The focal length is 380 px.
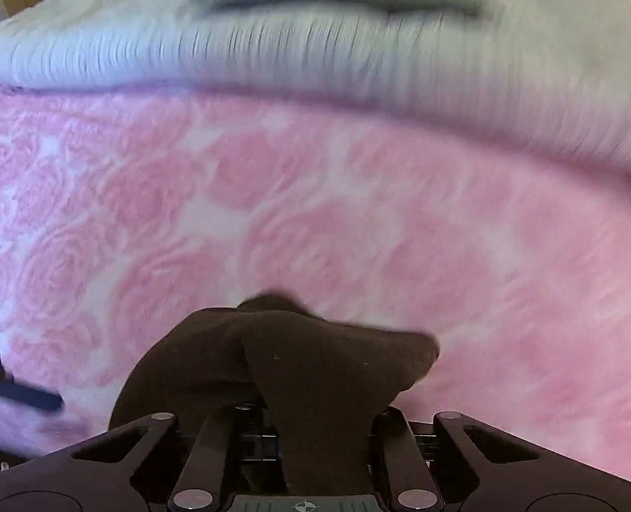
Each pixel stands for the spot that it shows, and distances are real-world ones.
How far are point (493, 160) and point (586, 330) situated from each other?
212mm

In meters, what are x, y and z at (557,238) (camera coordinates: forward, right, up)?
(0.336, 0.249, 0.024)

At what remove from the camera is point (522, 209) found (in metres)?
0.36

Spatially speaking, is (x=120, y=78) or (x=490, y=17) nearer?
(x=490, y=17)

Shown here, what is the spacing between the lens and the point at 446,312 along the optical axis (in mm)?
292

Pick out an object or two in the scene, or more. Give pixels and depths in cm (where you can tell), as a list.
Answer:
- garment (305, 358)
- bed (305, 47): 40.5 cm

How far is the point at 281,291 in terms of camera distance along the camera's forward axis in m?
0.31

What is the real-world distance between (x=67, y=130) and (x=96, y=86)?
4.57 inches

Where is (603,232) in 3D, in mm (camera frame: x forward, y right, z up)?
(342, 325, 37)

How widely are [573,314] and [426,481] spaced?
0.32 m

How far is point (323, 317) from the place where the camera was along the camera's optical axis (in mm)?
291

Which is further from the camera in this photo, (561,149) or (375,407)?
(561,149)

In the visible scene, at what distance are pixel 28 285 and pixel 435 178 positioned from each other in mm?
443

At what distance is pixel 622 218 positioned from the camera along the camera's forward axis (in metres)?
0.36

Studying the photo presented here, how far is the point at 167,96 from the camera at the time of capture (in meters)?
0.50

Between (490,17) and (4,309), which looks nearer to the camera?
(4,309)

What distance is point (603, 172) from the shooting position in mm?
391

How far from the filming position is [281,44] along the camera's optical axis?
411mm
